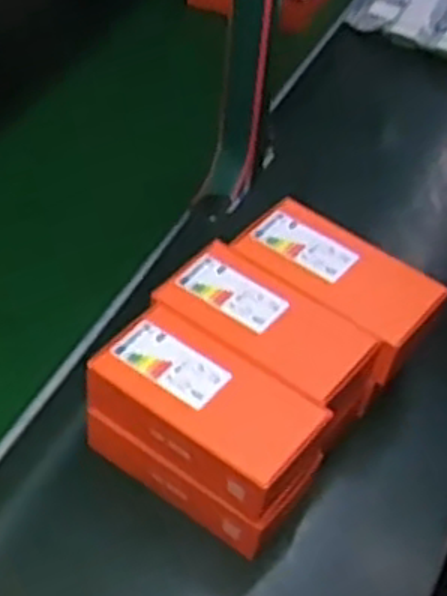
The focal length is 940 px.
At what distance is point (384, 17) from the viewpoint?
135.1 cm

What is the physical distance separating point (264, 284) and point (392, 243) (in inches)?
19.12

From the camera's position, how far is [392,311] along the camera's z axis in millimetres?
851

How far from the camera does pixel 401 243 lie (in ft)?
4.26

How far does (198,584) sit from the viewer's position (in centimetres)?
79.3

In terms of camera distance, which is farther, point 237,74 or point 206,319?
point 237,74

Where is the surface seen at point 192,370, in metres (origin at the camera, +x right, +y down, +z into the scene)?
(-0.026, 0.061, 0.788)

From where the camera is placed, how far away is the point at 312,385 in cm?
80.0

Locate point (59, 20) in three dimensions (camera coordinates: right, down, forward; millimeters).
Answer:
(-235, -395, 1361)

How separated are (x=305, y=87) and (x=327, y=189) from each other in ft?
0.48

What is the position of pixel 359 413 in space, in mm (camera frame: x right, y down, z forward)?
(130, 111, 899)

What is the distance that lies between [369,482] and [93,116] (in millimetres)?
699

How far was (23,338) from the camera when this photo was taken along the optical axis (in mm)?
924

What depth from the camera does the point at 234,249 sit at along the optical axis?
89.4 cm

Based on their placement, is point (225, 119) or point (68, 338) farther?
point (225, 119)

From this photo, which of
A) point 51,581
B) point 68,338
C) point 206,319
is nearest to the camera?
point 51,581

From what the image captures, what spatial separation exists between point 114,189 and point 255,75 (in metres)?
0.27

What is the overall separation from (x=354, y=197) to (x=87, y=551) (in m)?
0.71

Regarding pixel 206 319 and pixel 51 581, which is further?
pixel 206 319

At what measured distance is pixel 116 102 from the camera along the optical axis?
136.7 cm

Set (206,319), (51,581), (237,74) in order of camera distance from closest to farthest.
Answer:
(51,581) < (206,319) < (237,74)

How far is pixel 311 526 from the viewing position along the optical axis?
33.49 inches

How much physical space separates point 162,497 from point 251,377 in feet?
0.44
